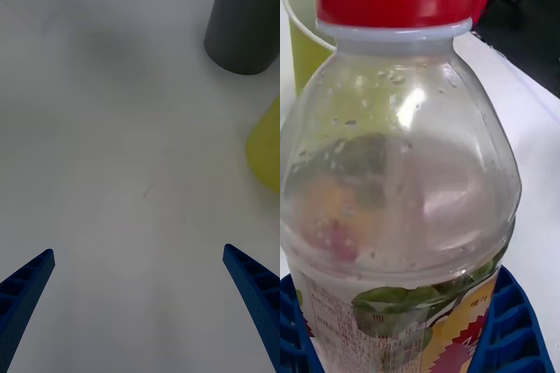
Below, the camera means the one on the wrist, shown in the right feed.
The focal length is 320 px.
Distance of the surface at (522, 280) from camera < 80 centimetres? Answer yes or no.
yes
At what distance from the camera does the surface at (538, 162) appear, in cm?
68.1 centimetres
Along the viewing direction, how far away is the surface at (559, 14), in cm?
324.4 centimetres
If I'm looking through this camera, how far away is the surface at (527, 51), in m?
2.731 metres
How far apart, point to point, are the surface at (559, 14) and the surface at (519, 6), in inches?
18.3 inches
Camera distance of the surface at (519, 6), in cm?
309.4 centimetres
